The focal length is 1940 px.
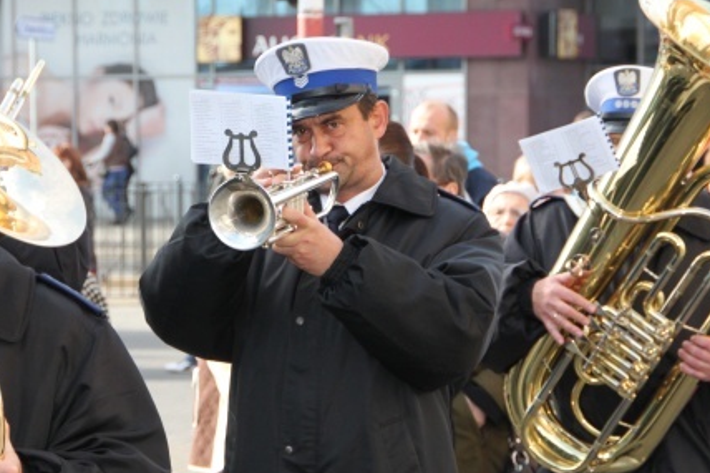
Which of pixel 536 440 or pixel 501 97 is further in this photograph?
pixel 501 97

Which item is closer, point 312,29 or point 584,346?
point 584,346

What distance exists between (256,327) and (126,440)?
73 centimetres

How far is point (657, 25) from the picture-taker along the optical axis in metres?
4.93

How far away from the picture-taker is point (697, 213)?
4.86m

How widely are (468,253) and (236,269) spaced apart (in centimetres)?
56

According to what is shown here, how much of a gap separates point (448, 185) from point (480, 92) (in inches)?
732

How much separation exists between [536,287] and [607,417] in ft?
1.28

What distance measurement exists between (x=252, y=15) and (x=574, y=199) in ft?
70.3

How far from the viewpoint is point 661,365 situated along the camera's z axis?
5.04 m

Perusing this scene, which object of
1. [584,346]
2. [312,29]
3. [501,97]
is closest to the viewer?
[584,346]

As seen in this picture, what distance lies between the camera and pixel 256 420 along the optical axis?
4.34 meters

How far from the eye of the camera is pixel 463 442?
5.81 meters

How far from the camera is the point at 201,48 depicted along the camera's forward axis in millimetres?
26565

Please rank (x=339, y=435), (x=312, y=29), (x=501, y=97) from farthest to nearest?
(x=501, y=97), (x=312, y=29), (x=339, y=435)

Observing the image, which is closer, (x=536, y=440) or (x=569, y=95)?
(x=536, y=440)

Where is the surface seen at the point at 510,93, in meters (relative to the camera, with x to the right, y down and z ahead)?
(2.02, -1.86, 25.44)

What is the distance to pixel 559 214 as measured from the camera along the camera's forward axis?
535 centimetres

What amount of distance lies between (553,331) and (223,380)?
1.16 m

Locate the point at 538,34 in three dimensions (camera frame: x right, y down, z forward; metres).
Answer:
(2.40, -2.65, 25.56)

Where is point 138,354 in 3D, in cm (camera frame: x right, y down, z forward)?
(-173, 94, 1554)

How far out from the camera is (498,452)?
231 inches

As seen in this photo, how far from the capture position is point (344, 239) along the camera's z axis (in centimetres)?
439
